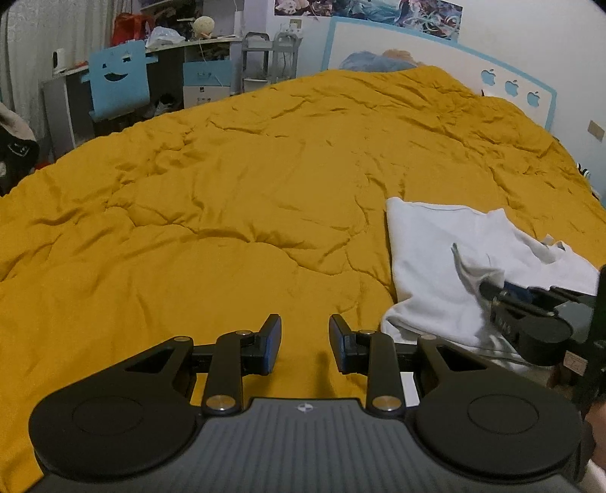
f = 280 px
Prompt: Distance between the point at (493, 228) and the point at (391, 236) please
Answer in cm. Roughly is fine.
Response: 19 cm

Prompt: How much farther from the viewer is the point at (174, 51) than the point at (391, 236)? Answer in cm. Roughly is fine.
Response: 111 cm

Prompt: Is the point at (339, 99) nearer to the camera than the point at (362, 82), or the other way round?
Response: the point at (339, 99)

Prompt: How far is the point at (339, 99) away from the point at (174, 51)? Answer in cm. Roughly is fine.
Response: 144 cm

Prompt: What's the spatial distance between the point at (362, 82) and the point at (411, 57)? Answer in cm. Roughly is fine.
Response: 72 cm

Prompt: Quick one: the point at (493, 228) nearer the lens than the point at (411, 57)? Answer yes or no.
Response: yes

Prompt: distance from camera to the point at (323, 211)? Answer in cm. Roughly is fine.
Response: 35 cm

